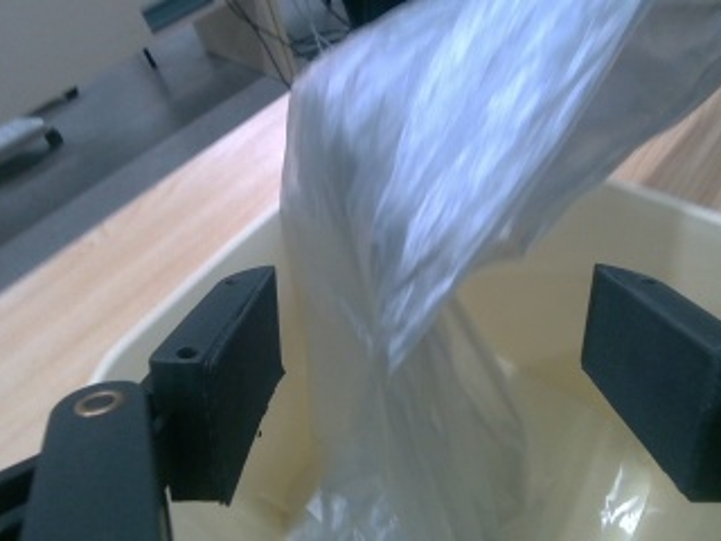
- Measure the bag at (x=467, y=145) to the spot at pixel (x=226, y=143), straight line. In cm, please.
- 41.6 centimeters
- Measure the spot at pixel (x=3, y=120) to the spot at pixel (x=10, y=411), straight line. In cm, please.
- 120.7 centimeters
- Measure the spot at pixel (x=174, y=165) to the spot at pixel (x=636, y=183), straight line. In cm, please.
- 143.6 centimeters
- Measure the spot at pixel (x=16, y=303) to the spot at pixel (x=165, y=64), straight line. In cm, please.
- 188.4 centimeters
